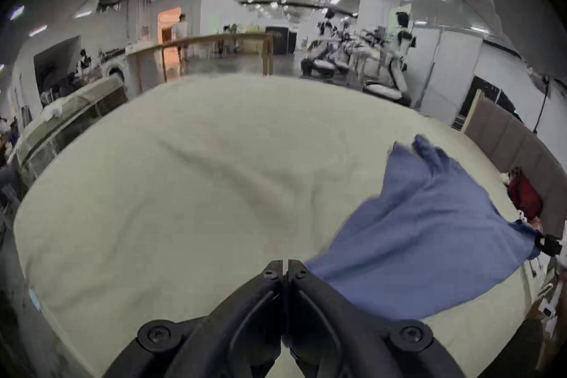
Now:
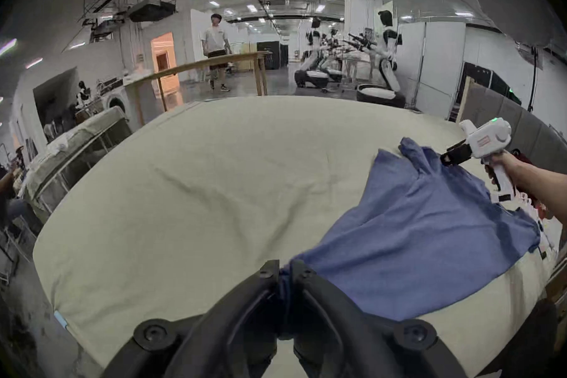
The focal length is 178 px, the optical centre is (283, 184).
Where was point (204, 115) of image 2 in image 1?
[210, 88]
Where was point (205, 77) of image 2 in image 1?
[210, 55]
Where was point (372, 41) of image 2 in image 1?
[385, 39]
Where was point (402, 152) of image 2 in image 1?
[416, 149]
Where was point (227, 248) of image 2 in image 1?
[236, 230]
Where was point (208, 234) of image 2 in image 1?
[213, 212]
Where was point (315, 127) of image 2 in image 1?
[328, 113]
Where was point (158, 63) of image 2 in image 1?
[163, 37]
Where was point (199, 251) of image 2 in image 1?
[201, 232]
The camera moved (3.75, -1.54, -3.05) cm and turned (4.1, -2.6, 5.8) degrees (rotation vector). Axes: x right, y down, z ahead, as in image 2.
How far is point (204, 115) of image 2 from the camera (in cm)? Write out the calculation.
Same point in image 1: (210, 88)
Lens distortion: too large to triangulate
Depth ≈ 71.9 cm
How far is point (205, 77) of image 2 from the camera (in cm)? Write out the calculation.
Same point in image 1: (210, 55)
Lens distortion: too large to triangulate
Depth ≈ 537.8 cm
